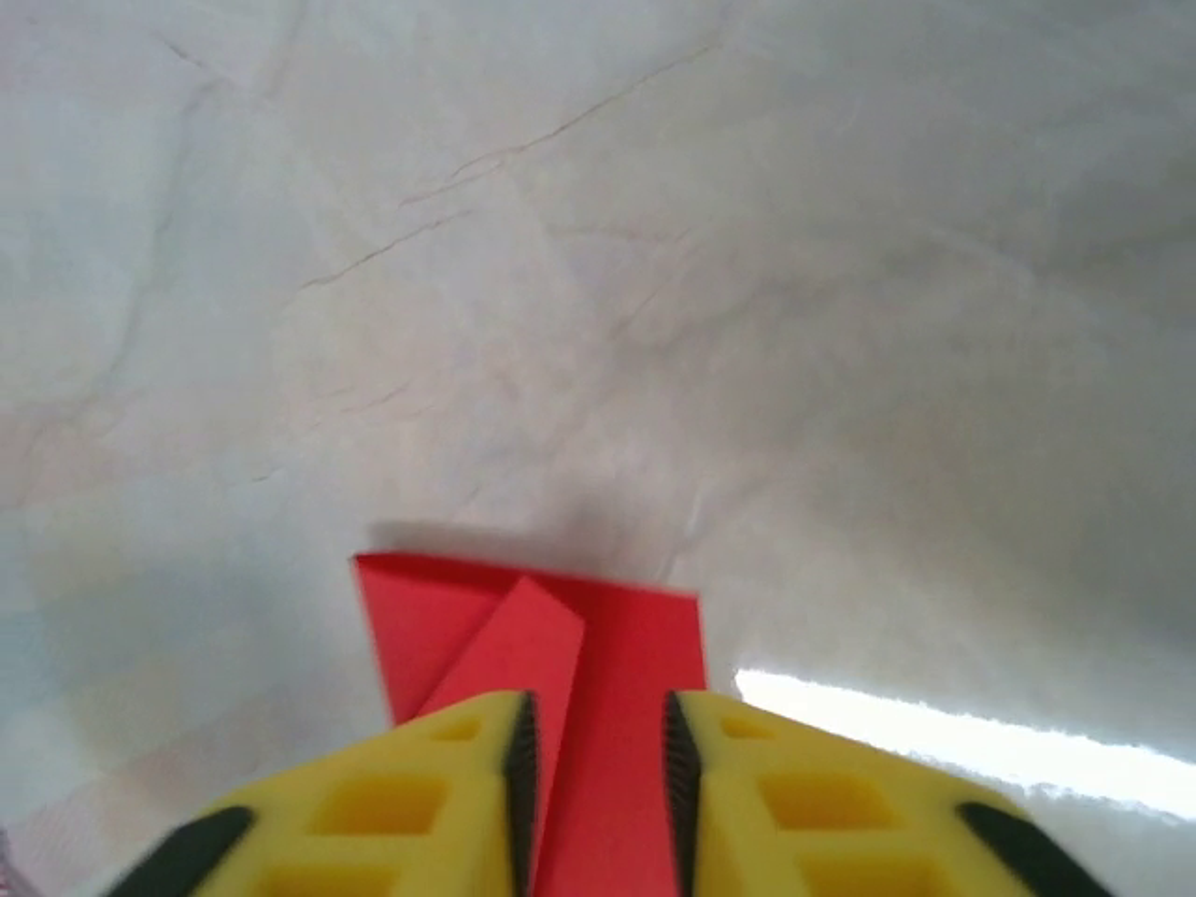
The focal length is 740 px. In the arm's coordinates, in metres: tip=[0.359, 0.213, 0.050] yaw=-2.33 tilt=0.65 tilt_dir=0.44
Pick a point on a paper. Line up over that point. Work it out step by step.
Paper: at (636, 645)
Spot straight below the gripper: (745, 603)
Gap right in the picture: about -0.022 m
Gap up in the picture: about -0.014 m
Picture right, in the arm's axes = (cos(yaw), sin(yaw)) = (cos(-2.33), sin(-2.33)) = (-0.688, -0.725)
Picture up, in the arm's axes = (-sin(yaw), cos(yaw)) = (0.725, -0.688)
Move = gap right * picture right + gap up * picture up = -0.022 * (-0.688, -0.725) + (-0.014) * (0.725, -0.688) = (0.005, 0.026) m
Target = tip + move = (0.359, 0.213) + (0.005, 0.026) = (0.364, 0.239) m
Distance to move = sqrt(0.005^2 + 0.026^2) = 0.026 m
Lined up to begin with (within 0.02 m)? 0.026 >= 0.02, so no
